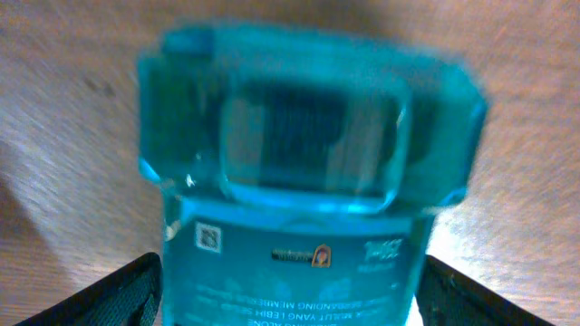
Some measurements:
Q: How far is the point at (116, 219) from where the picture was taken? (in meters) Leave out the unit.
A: 0.098
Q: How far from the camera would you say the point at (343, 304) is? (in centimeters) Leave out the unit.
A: 7.0
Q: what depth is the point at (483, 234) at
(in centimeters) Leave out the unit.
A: 10.6
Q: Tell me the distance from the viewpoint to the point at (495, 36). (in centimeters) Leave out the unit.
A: 9.0
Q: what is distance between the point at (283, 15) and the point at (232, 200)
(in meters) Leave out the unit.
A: 0.056
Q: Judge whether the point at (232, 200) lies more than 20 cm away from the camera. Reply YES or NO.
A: NO
